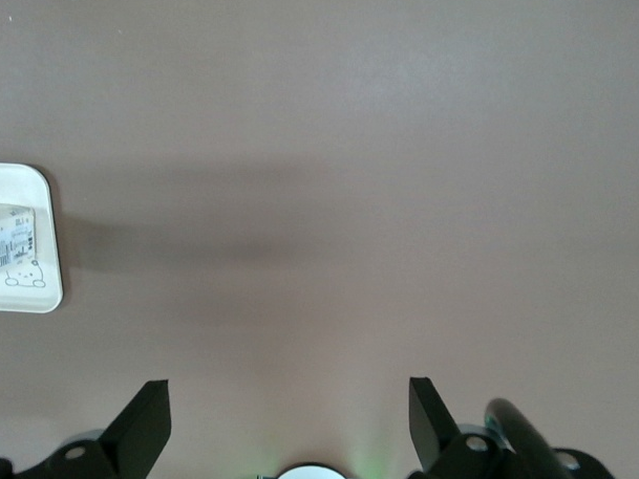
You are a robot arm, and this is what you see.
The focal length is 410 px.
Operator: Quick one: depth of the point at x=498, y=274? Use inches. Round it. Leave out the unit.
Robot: 23
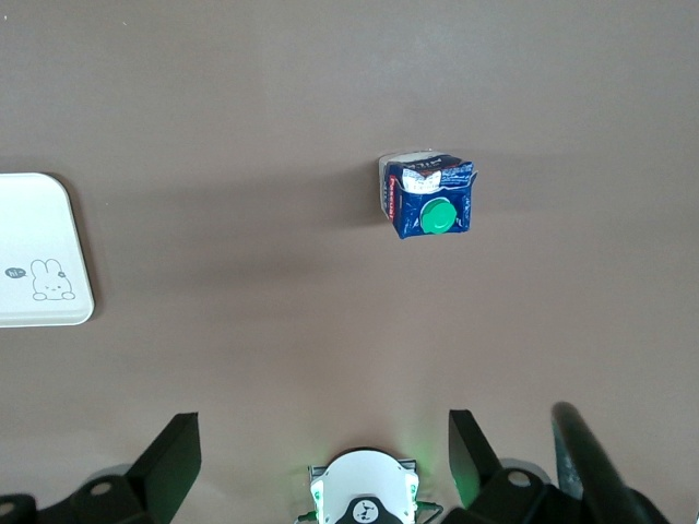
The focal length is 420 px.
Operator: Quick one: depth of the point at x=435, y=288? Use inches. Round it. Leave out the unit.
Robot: 25
